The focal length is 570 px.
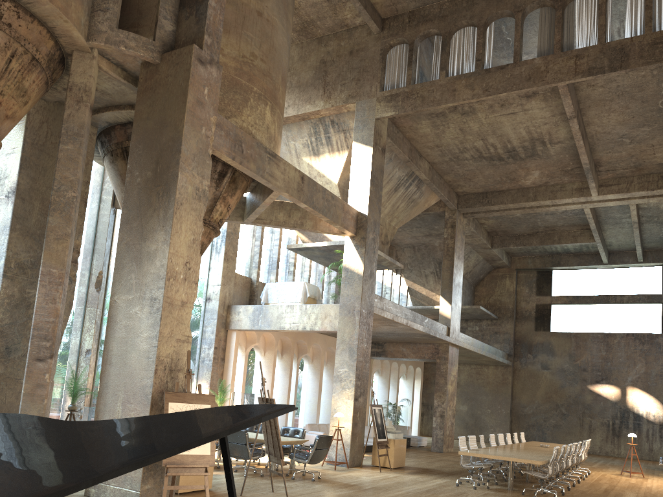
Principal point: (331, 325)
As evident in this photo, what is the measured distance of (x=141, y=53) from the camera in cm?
827

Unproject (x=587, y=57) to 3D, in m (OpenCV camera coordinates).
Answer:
(5.46, -5.72, 12.13)

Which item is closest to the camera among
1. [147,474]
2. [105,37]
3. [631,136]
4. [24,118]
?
[147,474]

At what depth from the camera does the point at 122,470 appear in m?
1.03

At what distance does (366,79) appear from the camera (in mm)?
14905

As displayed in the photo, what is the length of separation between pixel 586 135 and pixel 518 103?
259cm

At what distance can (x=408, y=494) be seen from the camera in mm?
10355

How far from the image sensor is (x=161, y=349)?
7.66m

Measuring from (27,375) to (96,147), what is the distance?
19.6ft

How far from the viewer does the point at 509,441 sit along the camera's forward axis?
16013mm

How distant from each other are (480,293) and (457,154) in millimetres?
12889

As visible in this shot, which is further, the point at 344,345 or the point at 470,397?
the point at 470,397

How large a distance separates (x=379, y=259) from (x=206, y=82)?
10691mm

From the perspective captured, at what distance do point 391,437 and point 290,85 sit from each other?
3544 centimetres

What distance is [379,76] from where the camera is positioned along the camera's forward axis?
14701 millimetres

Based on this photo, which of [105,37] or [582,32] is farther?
[582,32]

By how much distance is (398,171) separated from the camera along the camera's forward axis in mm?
18180

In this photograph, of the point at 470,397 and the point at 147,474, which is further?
the point at 470,397

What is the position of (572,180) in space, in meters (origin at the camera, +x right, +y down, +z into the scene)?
(7.95, -4.80, 18.80)

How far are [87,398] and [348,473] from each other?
6188mm

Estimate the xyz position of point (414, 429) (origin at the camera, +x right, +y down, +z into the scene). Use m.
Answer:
(4.22, 5.28, 28.86)

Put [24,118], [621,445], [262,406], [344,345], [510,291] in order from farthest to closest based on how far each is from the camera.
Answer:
1. [510,291]
2. [621,445]
3. [344,345]
4. [24,118]
5. [262,406]

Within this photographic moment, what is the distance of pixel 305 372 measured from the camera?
60759 mm
